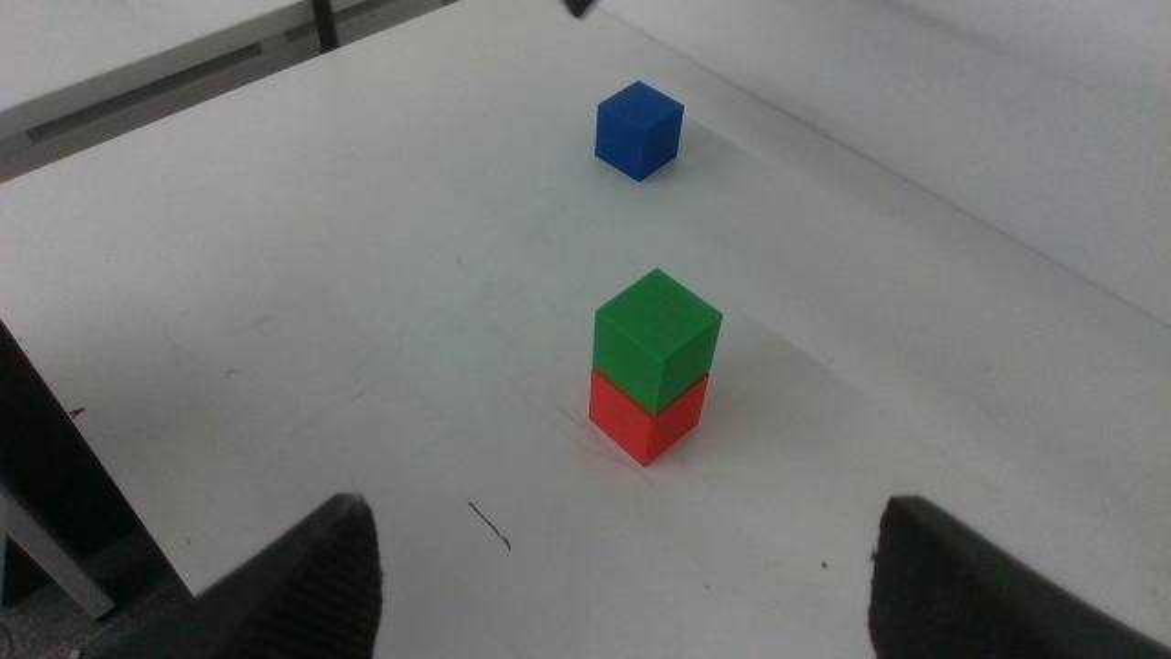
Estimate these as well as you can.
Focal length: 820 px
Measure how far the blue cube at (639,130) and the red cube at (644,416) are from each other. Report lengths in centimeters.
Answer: 27.4 cm
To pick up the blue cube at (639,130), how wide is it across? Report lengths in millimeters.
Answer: 80 mm
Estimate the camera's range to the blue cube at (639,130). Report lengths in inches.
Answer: 25.6 in
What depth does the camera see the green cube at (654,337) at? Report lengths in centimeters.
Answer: 44.1 cm
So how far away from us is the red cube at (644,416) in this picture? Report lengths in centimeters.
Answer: 47.2 cm
